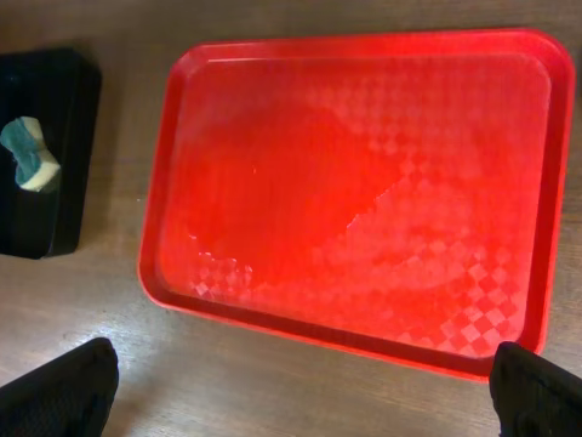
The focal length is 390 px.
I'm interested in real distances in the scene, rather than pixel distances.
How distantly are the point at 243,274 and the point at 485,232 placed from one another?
0.794ft

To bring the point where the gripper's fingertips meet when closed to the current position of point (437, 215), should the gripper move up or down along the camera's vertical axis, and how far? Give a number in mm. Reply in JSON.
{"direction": "up", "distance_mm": 37}

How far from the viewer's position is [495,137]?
13.64 inches

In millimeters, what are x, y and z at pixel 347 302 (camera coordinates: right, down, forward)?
(55, 81, 379)

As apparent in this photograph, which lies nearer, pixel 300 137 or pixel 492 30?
pixel 492 30

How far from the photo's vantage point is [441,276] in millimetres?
351

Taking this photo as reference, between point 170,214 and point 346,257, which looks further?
point 170,214

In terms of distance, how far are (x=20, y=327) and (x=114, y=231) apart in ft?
0.659

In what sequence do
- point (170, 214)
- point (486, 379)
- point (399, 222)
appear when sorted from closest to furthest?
point (486, 379)
point (399, 222)
point (170, 214)

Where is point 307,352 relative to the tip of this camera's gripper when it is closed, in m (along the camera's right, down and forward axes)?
(0.014, 0.098, 0.295)

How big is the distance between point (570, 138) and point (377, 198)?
0.171m

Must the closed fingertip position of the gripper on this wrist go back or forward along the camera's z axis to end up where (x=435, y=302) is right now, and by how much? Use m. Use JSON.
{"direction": "forward", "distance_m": 0.255}

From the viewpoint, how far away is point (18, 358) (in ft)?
1.749

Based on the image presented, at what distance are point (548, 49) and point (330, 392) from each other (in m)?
0.364

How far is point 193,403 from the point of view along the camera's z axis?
0.430m

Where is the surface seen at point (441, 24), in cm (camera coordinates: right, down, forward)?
(14.8, -18.9, 37.6)

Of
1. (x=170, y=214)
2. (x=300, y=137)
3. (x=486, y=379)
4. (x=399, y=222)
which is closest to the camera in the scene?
(x=486, y=379)

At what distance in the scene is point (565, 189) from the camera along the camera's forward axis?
0.323 meters

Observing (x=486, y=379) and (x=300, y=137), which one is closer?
(x=486, y=379)

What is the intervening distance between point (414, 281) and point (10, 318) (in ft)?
1.766

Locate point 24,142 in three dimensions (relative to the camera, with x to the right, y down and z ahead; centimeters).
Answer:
(-35.4, -10.1, 53.0)

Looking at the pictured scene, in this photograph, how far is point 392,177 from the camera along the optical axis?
376mm

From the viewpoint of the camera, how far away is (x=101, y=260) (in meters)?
0.499

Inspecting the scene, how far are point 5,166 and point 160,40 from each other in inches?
11.89

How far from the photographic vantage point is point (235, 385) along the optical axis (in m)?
0.415

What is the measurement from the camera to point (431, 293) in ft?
1.158

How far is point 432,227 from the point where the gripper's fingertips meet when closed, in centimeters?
29.4
